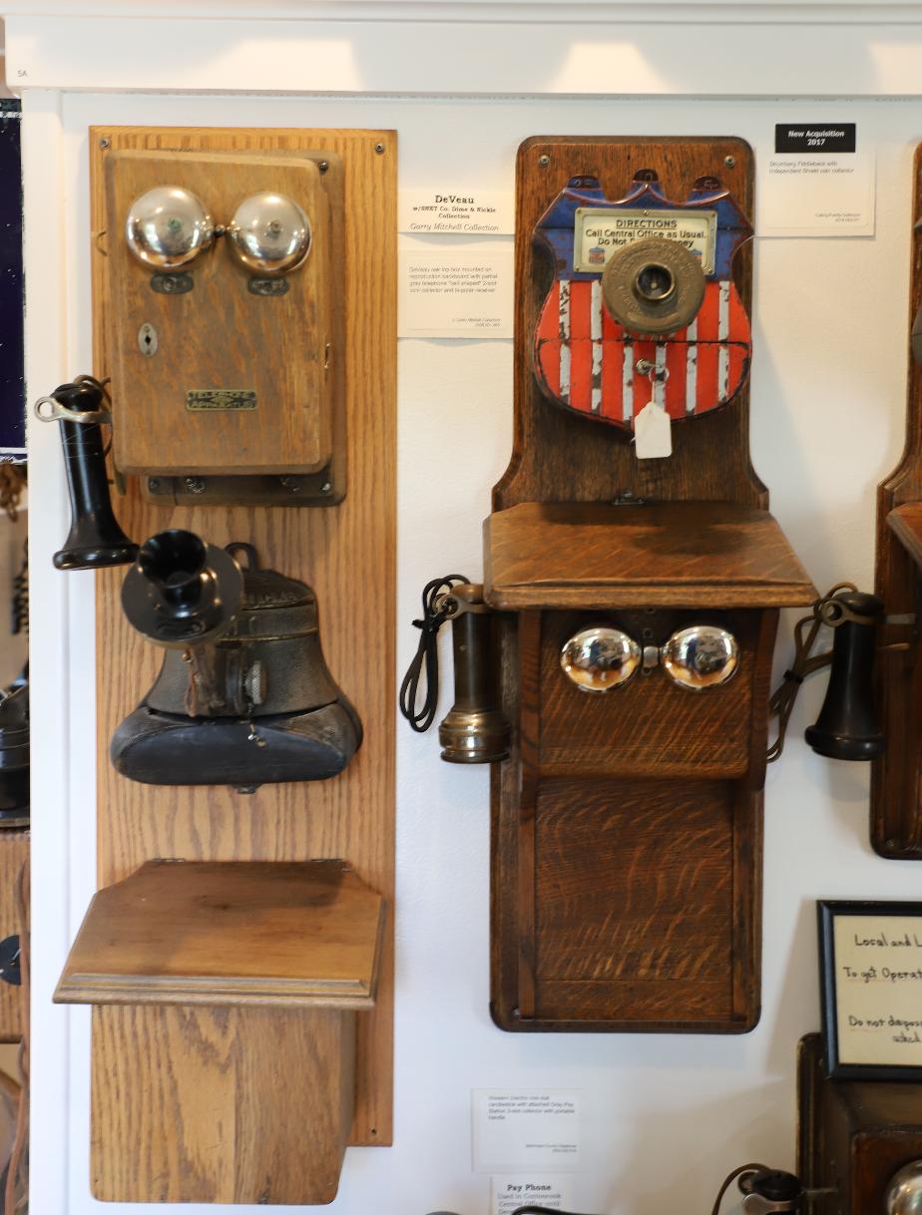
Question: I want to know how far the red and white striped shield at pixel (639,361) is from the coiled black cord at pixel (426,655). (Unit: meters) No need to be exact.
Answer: 0.3m

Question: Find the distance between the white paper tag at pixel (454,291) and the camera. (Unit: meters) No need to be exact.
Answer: 1.4m

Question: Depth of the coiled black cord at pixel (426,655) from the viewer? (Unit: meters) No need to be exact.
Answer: 1.4m

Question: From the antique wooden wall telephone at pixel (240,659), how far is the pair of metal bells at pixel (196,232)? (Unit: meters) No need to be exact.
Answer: 0.3m

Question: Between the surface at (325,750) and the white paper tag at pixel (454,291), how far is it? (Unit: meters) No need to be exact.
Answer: 0.4m

